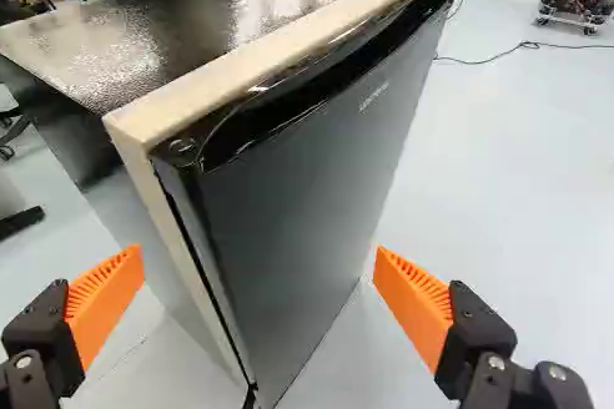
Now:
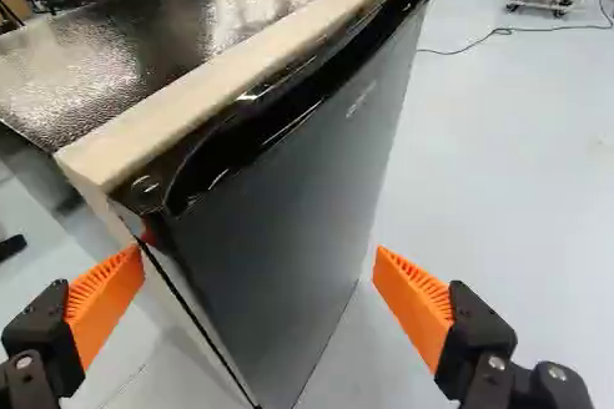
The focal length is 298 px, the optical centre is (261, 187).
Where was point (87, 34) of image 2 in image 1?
[127, 17]
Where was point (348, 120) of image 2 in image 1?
[361, 114]
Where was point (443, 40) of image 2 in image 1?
[467, 49]
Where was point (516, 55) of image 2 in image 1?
[541, 70]
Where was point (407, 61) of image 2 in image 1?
[423, 67]
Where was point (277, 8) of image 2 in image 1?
[303, 4]
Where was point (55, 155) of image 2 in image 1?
[104, 117]
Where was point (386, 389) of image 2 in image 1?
[377, 385]
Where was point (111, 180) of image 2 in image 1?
[152, 139]
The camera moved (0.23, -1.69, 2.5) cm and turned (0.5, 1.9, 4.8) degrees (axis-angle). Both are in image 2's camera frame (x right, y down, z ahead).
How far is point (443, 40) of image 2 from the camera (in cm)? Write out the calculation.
Same point in image 1: (467, 49)
Lens distortion: small
With the camera's turn undone = (467, 49) rotated by (-0.5, -1.9, -4.8) degrees = (440, 39)
Shift in x = 440 − 443 = -3 px, too small to triangulate
Depth ≈ 216.0 cm
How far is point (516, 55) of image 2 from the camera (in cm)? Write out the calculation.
Same point in image 1: (541, 70)
Lens distortion: too large to triangulate
Depth ≈ 189.7 cm
